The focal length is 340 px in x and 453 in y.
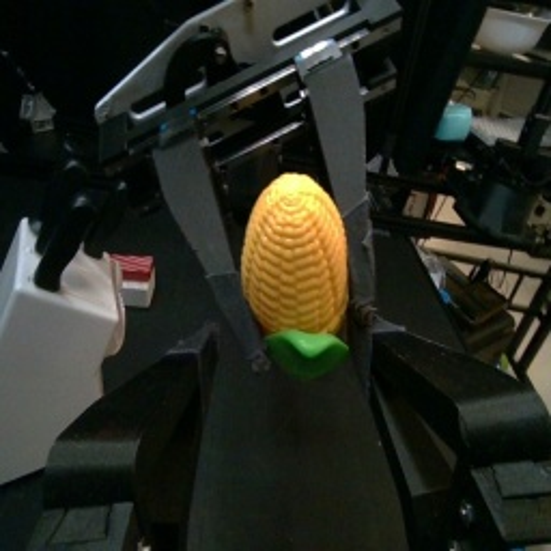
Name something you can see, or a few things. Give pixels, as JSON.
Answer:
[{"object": "corn husk", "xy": [304, 354]}]

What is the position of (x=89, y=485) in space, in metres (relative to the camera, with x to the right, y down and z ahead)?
(-0.039, 0.032, 0.069)

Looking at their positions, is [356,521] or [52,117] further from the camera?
[52,117]

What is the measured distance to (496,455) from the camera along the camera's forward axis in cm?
7.2

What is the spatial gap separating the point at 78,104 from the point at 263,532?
695 mm

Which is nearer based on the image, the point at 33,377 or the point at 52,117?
the point at 33,377

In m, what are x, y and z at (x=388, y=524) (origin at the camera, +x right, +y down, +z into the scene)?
(0.098, 0.162, 0.293)

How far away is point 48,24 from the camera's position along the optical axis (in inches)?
23.78

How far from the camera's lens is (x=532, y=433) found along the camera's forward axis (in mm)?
72

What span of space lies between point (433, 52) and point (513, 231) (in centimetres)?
29.7

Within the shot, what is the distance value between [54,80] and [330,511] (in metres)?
0.743

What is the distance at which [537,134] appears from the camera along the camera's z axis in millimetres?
573

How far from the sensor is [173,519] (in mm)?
99

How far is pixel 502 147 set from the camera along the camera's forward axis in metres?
0.609

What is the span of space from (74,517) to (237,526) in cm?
23.6

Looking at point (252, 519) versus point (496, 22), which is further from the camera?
point (496, 22)

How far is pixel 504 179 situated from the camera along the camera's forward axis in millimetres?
604

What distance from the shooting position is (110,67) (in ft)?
2.084
